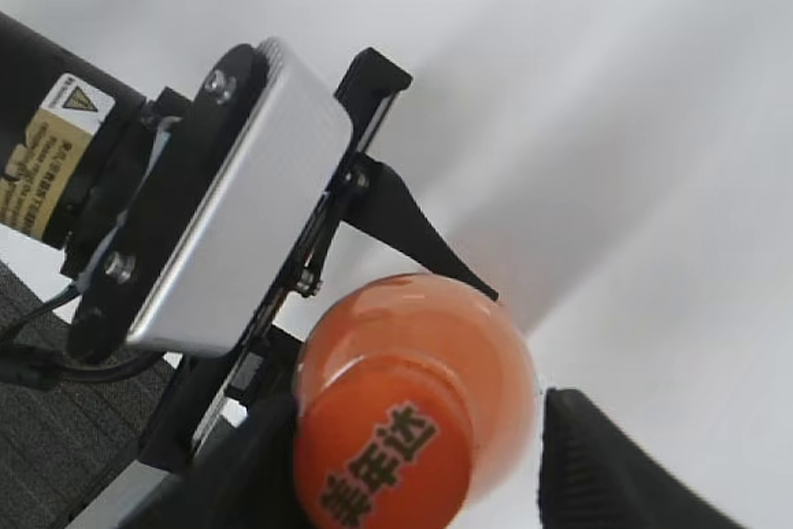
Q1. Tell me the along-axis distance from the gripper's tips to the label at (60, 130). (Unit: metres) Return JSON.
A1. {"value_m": 0.095}

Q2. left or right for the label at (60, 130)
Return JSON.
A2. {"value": "left"}

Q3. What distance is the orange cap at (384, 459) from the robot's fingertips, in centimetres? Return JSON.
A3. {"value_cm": 1.6}

